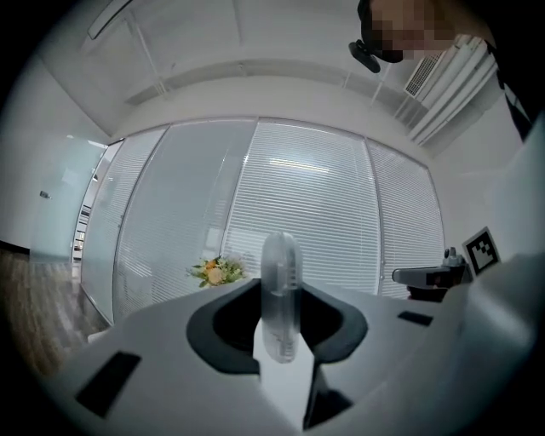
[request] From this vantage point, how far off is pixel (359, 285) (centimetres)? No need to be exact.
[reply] roughly 65 centimetres
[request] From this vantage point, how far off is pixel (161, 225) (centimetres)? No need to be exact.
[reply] roughly 74 centimetres
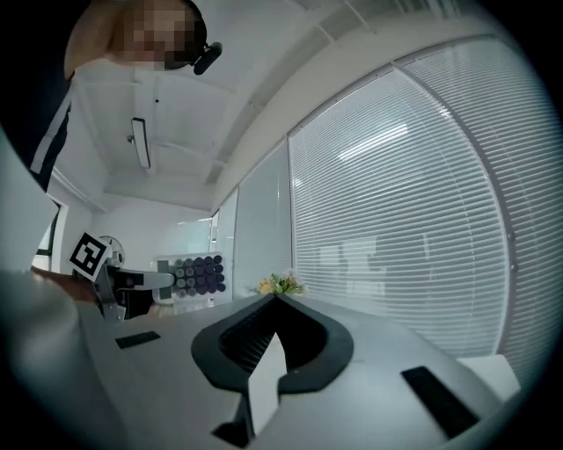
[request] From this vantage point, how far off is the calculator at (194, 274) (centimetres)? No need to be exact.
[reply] roughly 23 centimetres
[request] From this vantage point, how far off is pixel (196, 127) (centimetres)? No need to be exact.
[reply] roughly 173 centimetres
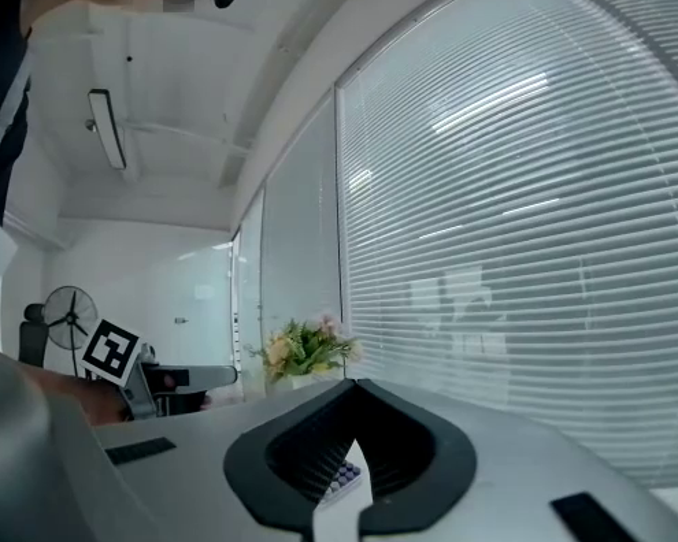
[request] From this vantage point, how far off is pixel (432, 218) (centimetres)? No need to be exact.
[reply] roughly 48 centimetres
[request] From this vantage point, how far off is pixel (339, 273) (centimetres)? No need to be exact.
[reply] roughly 78 centimetres
